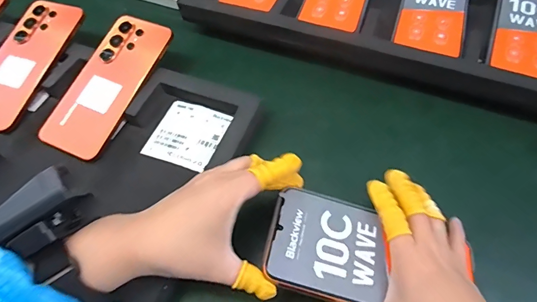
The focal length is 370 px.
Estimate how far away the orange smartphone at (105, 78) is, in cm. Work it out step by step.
Opposite edges: (152, 22), (63, 151)
True size across the line of sight ≈ 17.8 cm
Size in pixels = √((152 − 63)² + (151 − 22)²) = 157 px
Distance from the camera = focal length × true size / size in pixels = 370 × 17.8 / 157 = 41.9 cm
